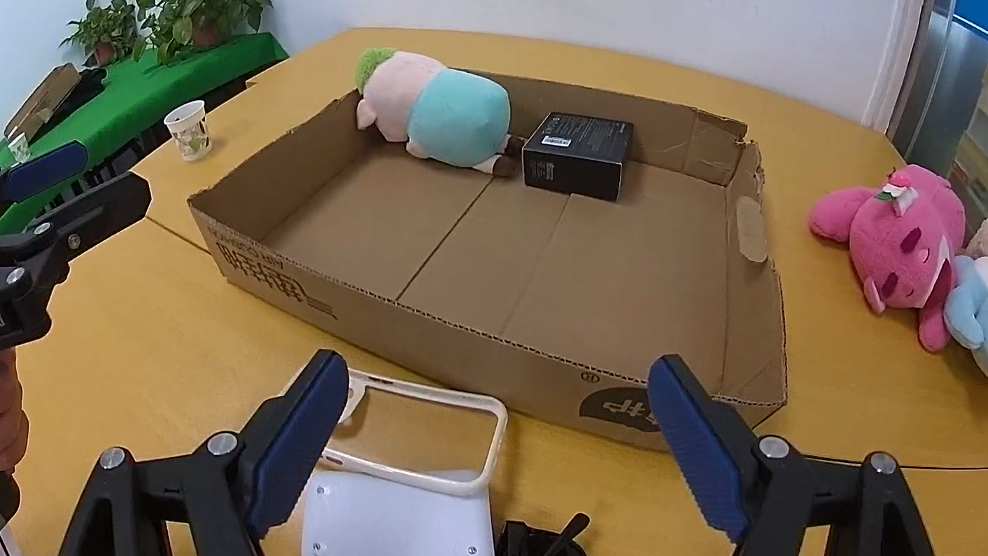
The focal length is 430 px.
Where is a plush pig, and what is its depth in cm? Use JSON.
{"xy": [449, 115], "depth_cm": 41.4}
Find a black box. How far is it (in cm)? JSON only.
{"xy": [573, 153], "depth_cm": 40.5}
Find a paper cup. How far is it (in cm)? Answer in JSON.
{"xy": [185, 121], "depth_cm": 46.7}
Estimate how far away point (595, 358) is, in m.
0.288
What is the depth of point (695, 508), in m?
0.205
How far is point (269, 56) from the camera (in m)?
1.140
